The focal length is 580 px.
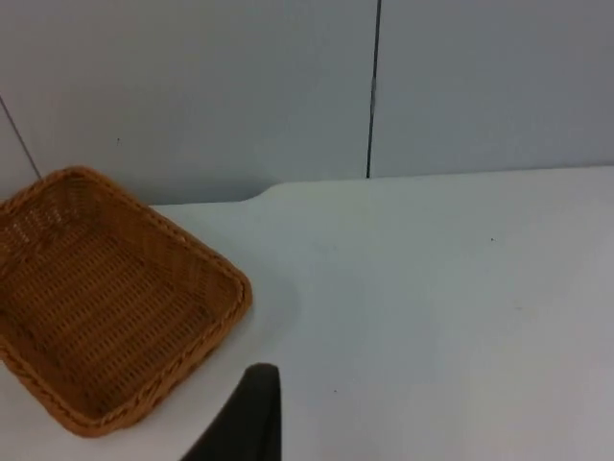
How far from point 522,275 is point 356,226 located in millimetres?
186

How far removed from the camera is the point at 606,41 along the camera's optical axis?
0.581 metres

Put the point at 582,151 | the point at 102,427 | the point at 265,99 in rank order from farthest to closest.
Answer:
the point at 582,151, the point at 265,99, the point at 102,427

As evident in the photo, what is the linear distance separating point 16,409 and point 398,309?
0.373 metres

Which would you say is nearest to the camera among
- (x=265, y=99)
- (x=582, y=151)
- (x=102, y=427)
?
(x=102, y=427)

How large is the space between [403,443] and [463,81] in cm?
36.8

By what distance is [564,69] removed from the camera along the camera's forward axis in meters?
0.606

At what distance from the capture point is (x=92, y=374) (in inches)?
21.81

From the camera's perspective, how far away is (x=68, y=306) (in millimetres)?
605

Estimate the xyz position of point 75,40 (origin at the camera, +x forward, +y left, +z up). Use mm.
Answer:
(576, 225, 201)

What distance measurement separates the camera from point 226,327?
51.7 cm

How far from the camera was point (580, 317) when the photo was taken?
580 millimetres

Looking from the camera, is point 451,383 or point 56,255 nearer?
point 451,383

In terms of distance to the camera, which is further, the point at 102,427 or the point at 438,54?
the point at 438,54

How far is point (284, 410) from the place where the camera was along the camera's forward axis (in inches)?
20.79

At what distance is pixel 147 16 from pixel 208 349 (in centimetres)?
31.6

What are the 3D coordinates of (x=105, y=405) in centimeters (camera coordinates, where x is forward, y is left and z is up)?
(53.2, 18.1, -14.3)

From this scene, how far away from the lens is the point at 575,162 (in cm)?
71.1

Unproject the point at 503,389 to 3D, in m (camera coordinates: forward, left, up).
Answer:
(0.533, -0.178, -0.129)

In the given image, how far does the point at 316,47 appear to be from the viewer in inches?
22.82

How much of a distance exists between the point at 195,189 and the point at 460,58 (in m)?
0.346

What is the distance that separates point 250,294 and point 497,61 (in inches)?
13.42

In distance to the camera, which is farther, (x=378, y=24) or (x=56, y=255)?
(x=56, y=255)
